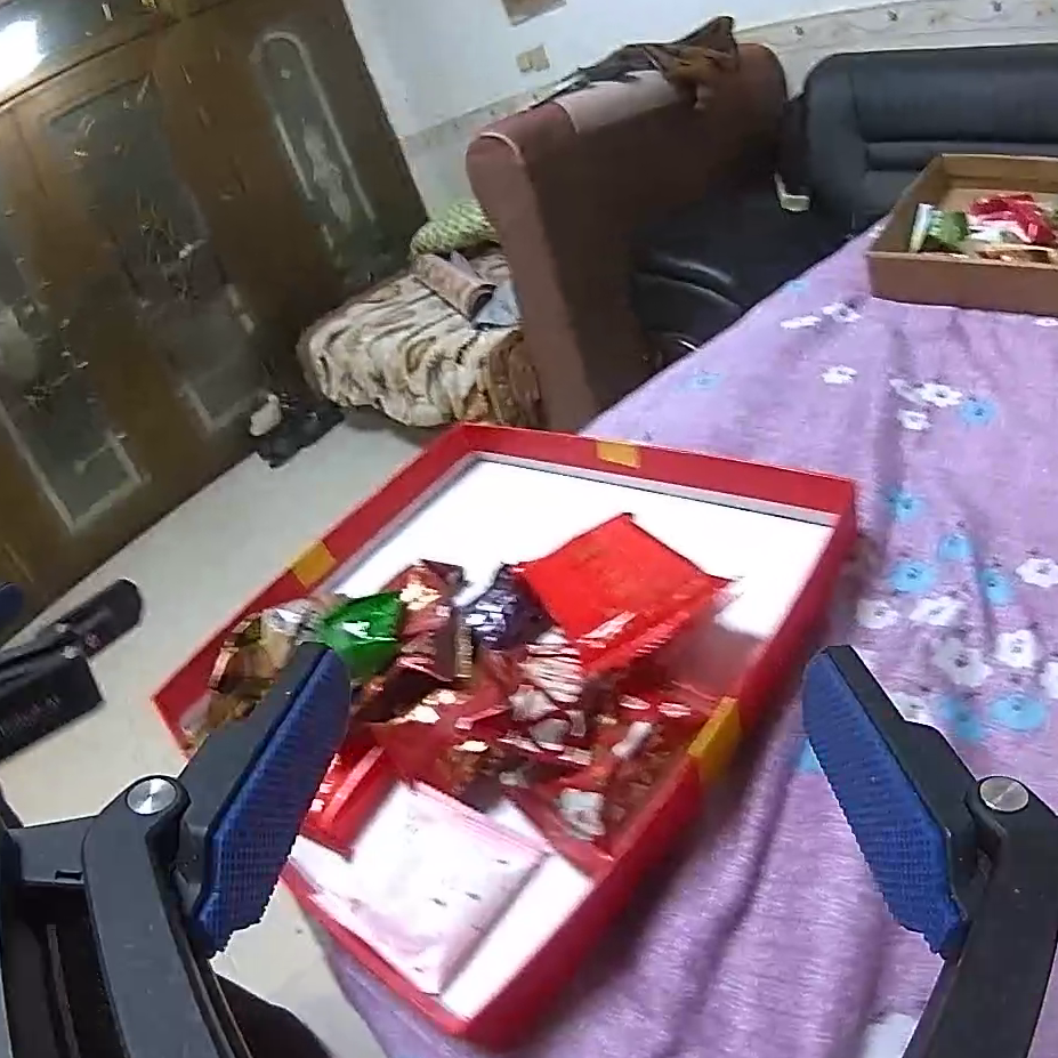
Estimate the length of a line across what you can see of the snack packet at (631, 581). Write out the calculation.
True span ≈ 5.4 cm
Endpoints: (559, 629), (677, 551)
Span in pixels = sqrt((677 - 559)^2 + (629 - 551)^2) = 141 px
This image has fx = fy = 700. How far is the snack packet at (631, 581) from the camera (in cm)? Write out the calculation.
Depth = focal length * true span / span in pixels = 700 * 5.4 / 141 = 26.8 cm
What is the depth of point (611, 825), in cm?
20.6
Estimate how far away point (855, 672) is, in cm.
9.7
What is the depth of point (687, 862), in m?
0.201
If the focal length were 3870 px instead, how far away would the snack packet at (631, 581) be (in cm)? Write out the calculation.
Depth = focal length * true span / span in pixels = 3870 * 5.4 / 141 = 148.2 cm
